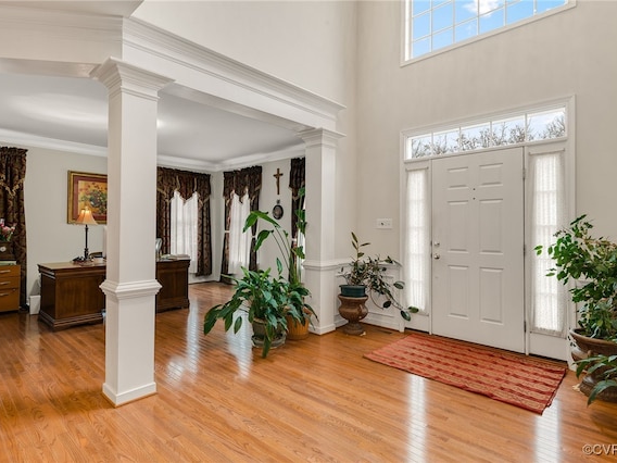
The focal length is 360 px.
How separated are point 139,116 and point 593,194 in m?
3.77

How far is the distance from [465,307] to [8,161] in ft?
21.7

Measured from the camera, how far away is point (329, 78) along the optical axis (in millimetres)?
4282

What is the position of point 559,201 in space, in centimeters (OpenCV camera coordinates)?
(233, -28, 332)

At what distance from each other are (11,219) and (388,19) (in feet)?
19.8

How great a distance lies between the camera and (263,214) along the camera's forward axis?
388 cm

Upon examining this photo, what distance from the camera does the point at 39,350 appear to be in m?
3.48

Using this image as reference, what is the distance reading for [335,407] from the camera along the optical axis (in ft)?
8.06

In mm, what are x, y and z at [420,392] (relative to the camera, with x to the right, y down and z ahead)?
(849, 1220, 2699)

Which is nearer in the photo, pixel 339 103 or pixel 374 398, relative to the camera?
pixel 374 398

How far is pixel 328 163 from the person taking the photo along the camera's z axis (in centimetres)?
426

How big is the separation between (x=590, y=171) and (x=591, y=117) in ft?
1.54

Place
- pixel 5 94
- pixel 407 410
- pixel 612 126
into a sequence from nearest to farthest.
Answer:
pixel 407 410, pixel 612 126, pixel 5 94

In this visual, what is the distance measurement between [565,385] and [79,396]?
3.71 meters

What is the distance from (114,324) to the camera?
244cm

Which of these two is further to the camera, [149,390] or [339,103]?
[339,103]

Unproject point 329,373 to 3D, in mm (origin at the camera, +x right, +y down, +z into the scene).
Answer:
(179, 1209, 3030)

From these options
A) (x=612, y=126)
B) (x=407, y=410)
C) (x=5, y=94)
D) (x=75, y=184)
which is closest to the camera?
(x=407, y=410)

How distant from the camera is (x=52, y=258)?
18.8 feet

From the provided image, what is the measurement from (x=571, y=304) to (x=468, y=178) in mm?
1517

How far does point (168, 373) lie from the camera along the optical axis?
296 centimetres

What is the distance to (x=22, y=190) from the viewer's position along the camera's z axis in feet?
17.6
